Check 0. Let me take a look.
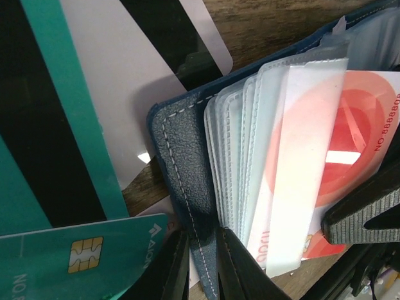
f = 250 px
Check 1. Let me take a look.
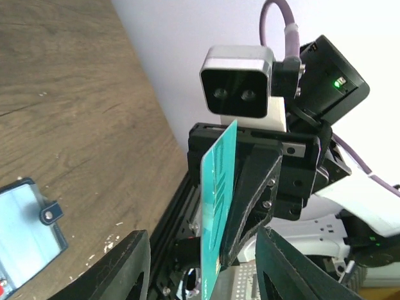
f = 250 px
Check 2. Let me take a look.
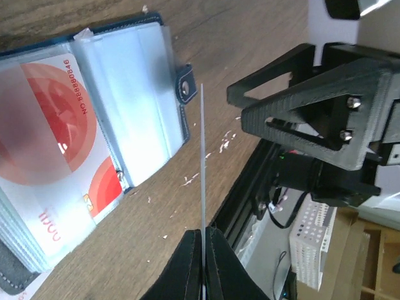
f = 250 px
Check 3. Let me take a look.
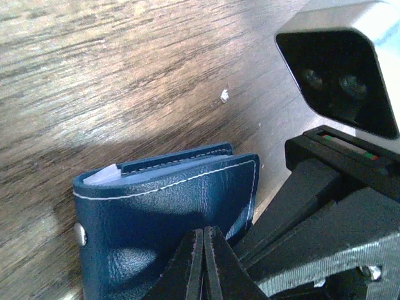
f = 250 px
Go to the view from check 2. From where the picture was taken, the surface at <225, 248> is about 7.4 centimeters away.
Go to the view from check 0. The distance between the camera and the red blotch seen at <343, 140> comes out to 8.8 centimeters.
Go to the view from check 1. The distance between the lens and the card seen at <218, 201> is 11.7 centimeters.
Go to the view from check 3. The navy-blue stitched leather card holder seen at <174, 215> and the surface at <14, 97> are 5.6 centimeters apart.
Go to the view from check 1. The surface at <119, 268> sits 6.5 centimeters from the camera.
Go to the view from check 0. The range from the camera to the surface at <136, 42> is 6.1 centimeters.
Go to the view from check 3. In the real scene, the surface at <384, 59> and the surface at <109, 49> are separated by 7.5 centimeters, point to point.
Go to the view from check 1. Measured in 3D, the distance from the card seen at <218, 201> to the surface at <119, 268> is 6.0 centimeters.
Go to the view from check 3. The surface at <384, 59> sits 6.4 centimeters from the camera.
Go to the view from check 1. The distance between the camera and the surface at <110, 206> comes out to 42.2 centimeters.
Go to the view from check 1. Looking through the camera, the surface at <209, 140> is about 19.4 centimeters away.
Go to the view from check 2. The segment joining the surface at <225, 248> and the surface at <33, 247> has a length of 9.7 centimeters.
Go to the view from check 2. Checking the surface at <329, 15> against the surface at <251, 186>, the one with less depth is the surface at <329, 15>.
